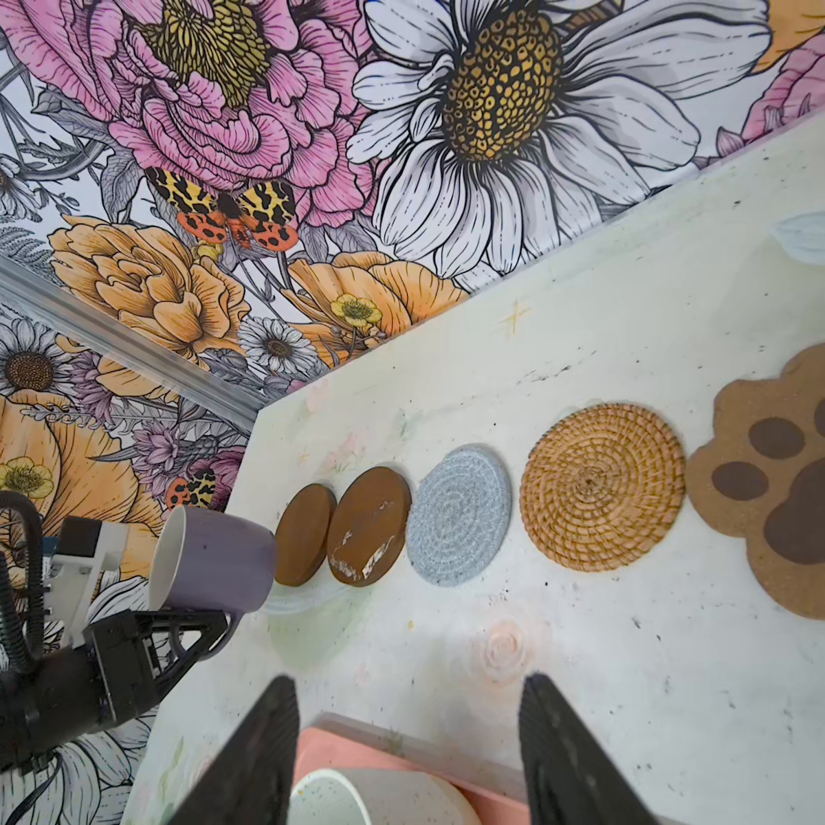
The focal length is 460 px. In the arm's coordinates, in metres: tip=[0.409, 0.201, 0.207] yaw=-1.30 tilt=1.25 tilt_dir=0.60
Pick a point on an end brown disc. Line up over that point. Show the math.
End brown disc: at (304, 524)
Going straight down, the gripper lands at: (709, 757)
Offset right in the image ≈ -0.331 m
Offset up in the image ≈ 0.221 m
Image right, in the arm's axes = (cos(yaw), sin(yaw)) = (cos(-1.30), sin(-1.30)) = (0.267, -0.964)
Image up, in the arm's axes = (-sin(yaw), cos(yaw)) = (0.964, 0.267)
Move = offset right · image right + offset up · image up = -0.331 · (0.267, -0.964) + 0.221 · (0.964, 0.267) = (0.125, 0.378) m
Target = tip + move = (0.409, 0.201) + (0.125, 0.378) = (0.534, 0.579) m
Length of the move = √(0.125² + 0.378²) = 0.398 m
Lined up already (within 0.02 m)? 0.398 ≥ 0.02, so no
